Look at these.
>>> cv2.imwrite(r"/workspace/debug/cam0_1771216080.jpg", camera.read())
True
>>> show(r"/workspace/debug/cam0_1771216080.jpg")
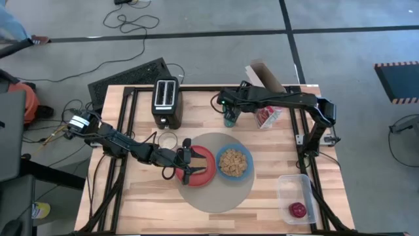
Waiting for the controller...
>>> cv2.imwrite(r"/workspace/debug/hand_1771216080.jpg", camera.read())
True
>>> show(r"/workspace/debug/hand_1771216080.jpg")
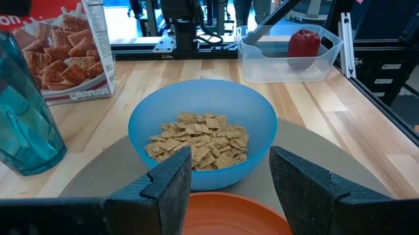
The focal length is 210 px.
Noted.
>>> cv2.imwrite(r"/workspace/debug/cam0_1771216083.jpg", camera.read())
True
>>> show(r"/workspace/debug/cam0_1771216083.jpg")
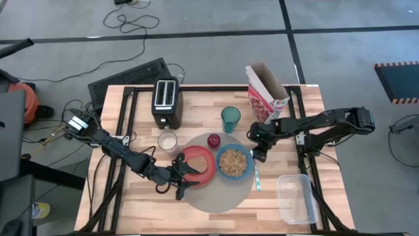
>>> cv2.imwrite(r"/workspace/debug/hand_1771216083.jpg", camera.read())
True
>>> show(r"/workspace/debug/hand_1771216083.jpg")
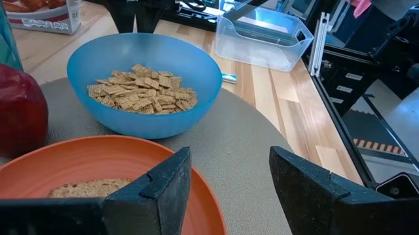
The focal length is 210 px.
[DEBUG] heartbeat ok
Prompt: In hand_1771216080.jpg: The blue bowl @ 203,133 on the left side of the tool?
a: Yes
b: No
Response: a

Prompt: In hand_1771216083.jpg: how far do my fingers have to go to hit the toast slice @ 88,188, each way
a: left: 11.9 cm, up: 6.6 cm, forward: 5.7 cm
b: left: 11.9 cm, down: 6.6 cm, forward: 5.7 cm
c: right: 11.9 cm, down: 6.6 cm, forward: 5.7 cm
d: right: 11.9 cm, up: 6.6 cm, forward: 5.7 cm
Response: b

